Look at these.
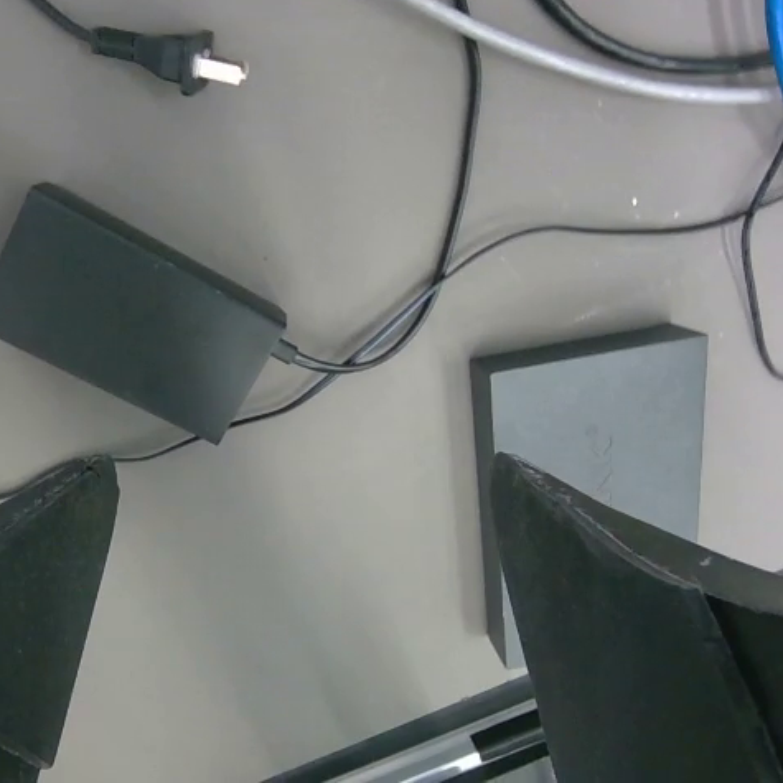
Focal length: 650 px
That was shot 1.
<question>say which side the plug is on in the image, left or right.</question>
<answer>left</answer>
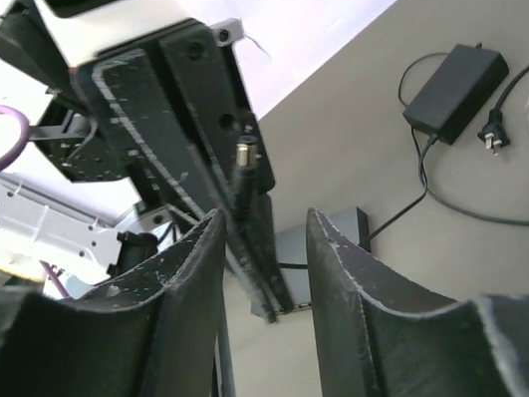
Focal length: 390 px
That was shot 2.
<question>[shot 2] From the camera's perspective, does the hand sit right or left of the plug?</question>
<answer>left</answer>
